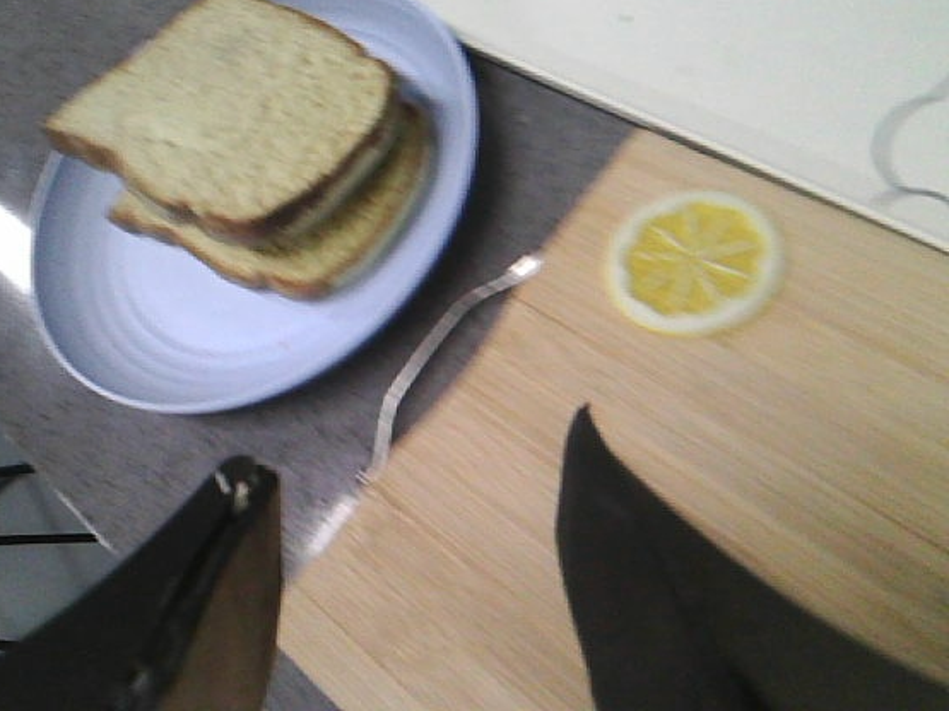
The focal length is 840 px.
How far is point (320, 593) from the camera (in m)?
0.305
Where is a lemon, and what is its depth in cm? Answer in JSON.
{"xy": [696, 258], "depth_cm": 29.8}
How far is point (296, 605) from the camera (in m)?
0.307
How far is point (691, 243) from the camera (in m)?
0.300
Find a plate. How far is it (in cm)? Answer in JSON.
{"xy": [141, 322], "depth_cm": 40.1}
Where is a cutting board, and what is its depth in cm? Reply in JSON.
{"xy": [790, 429], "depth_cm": 27.0}
